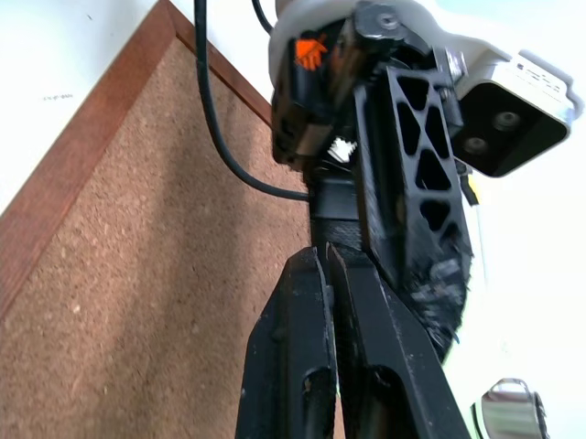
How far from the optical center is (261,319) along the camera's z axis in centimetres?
7.2

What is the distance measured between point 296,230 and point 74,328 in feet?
0.515

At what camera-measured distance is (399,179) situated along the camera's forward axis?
0.091 m

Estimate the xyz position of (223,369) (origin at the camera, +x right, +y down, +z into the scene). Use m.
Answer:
(-0.034, 0.077, 0.189)

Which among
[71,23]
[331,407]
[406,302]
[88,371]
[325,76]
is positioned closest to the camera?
[331,407]

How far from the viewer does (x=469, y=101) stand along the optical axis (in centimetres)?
12.7

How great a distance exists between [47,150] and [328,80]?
0.120 meters

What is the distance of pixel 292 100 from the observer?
0.363ft

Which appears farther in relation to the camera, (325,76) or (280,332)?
(325,76)

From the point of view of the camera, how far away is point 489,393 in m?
0.491

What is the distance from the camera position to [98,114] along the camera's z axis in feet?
0.558

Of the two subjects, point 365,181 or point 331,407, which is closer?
point 331,407

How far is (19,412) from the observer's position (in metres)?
0.122

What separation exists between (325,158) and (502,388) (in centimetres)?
50.6

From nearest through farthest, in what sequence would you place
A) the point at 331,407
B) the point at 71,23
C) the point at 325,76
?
the point at 331,407
the point at 325,76
the point at 71,23

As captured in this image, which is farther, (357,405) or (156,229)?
(156,229)

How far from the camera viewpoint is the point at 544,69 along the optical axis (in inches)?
4.89

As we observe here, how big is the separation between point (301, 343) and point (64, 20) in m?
0.196

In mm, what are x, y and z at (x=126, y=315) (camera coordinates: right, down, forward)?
(-71, 41, 158)

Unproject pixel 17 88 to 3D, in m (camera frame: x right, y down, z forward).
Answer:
(-0.113, -0.056, 0.149)

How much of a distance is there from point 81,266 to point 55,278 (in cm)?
1.1

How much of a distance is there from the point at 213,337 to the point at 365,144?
135 millimetres

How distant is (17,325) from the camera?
0.127 metres
